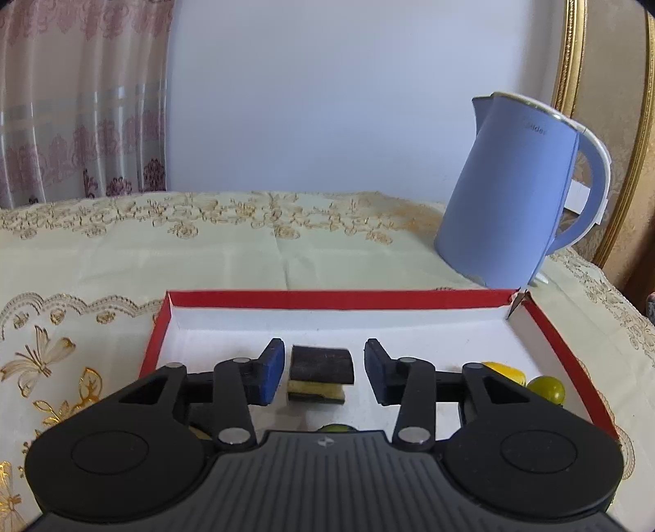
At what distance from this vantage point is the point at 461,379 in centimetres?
8.8

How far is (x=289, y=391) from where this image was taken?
159 millimetres

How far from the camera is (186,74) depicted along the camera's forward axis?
825mm

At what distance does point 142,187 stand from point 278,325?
107.3cm

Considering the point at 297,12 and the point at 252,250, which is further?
the point at 297,12

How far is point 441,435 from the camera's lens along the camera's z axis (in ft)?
0.54

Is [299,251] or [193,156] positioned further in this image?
[193,156]

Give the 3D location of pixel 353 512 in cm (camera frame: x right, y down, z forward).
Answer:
(0.5, 4.2, 4.1)

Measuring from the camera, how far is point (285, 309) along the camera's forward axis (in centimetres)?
21.7

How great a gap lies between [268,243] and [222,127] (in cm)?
81.2

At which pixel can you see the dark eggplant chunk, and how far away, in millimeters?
(321, 362), 164 millimeters

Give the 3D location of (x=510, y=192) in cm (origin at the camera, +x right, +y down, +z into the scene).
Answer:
(20.4, -8.9, 28.7)

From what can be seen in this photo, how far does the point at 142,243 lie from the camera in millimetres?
288

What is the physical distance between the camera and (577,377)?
18.1 cm

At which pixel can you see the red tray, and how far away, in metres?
(339,293), 0.222 metres

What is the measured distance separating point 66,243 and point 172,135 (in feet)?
2.90

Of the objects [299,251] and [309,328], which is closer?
[309,328]

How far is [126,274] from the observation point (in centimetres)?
24.4

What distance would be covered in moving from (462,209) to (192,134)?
3.223ft
